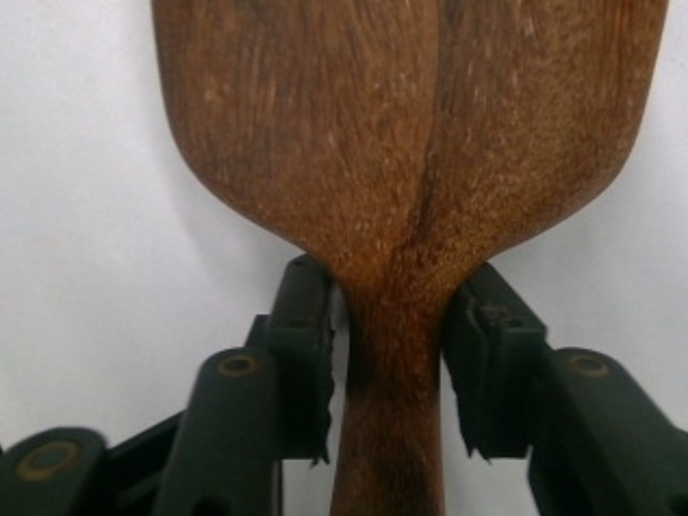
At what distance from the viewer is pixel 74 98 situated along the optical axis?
0.366 ft

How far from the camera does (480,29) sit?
0.203 feet

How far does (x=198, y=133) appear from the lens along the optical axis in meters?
0.07

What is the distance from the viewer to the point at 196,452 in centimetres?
5.0

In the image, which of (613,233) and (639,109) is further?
(613,233)

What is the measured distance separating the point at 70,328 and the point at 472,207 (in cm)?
10.2

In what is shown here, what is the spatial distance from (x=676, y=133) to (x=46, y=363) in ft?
0.54

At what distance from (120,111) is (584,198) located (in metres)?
0.10

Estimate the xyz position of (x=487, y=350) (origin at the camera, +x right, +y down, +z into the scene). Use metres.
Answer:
(0.021, 0.013, 0.067)

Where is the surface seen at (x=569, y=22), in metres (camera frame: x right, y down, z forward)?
(0.030, -0.031, 0.061)

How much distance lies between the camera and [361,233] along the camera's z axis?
7.1 cm

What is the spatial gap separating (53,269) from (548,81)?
0.378 feet

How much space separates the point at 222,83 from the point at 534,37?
0.141 ft

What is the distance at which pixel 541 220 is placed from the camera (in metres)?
0.07

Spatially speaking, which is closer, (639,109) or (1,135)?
(639,109)

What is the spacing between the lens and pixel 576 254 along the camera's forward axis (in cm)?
11.5

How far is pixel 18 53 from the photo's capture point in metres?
0.11

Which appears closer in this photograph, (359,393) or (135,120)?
(359,393)

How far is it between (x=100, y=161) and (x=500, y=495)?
0.13m

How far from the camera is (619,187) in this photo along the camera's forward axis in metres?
0.11

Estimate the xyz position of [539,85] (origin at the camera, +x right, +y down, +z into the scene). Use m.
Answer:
(0.027, -0.024, 0.064)
